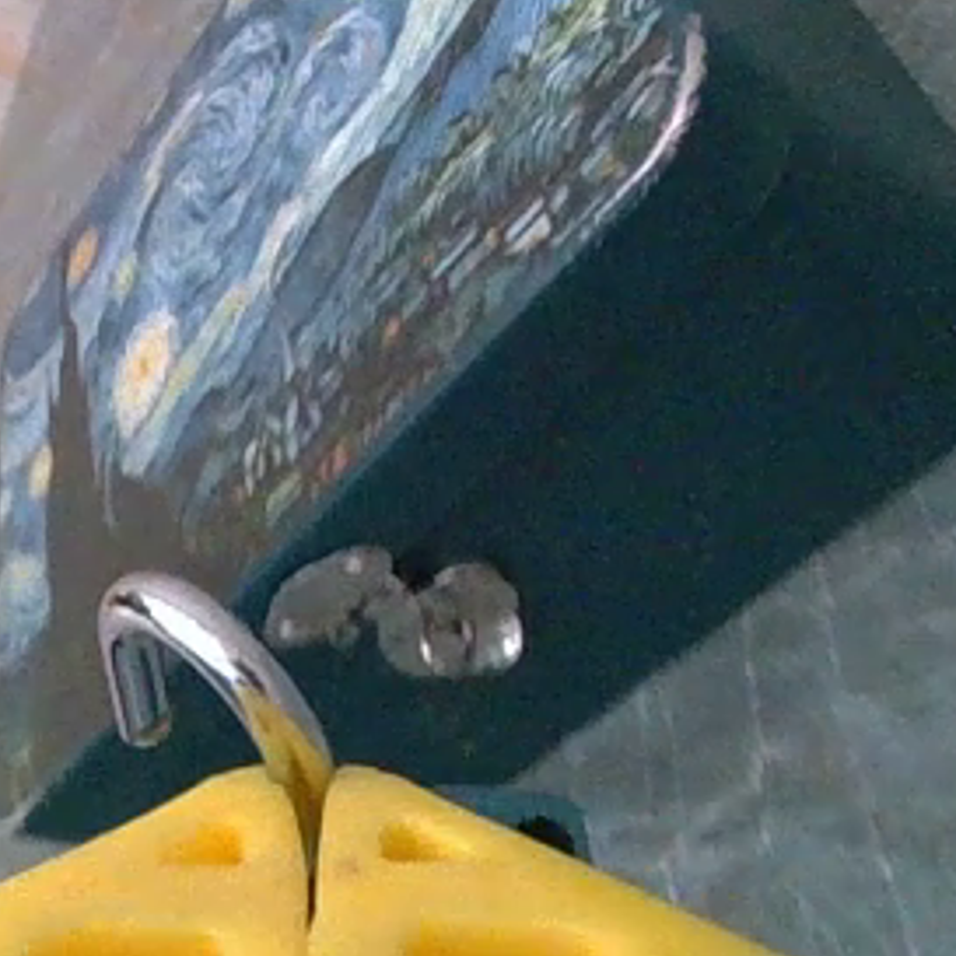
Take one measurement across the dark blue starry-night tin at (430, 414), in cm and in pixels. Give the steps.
Real size ≈ 13.8 cm
Opposite edges: (173, 83), (637, 680)
Size in pixels = √((637 - 173)² + (680 - 83)²) = 756 px
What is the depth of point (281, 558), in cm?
17.8
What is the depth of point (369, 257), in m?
0.18
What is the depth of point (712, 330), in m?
0.16
